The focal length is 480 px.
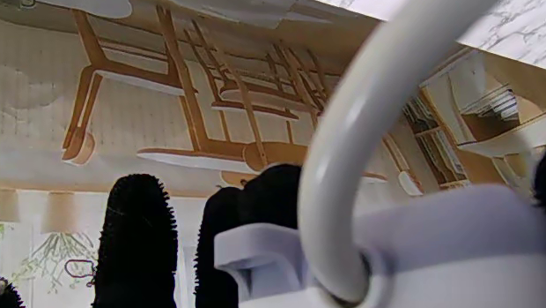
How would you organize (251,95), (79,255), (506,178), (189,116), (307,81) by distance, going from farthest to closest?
(506,178) > (307,81) > (251,95) > (189,116) > (79,255)

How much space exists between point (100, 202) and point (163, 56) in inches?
10.96

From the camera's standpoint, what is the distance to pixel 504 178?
1.076 m

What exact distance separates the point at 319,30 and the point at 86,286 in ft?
2.288

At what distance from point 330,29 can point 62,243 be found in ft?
2.300

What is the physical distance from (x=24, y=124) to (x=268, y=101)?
1.221 ft

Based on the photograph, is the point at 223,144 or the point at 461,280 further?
the point at 223,144

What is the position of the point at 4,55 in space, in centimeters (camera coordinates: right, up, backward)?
(-33.2, 12.2, -58.8)

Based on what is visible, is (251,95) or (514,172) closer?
(251,95)

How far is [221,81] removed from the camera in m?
0.763

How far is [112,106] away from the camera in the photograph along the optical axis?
2.044 ft

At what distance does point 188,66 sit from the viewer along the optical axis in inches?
29.39

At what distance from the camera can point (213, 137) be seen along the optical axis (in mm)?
680

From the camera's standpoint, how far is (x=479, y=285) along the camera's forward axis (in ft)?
0.192

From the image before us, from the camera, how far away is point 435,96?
112.0cm

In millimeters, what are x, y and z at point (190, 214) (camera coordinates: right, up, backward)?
(-103, -75, -591)

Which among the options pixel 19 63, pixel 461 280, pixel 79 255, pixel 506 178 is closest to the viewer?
pixel 461 280

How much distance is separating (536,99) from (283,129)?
717 millimetres

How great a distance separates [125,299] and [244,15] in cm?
85.7

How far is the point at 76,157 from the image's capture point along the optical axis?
0.558 meters

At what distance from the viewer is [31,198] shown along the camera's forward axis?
510 mm

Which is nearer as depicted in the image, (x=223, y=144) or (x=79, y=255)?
(x=79, y=255)

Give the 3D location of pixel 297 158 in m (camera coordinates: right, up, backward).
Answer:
(0.036, -0.008, -0.746)
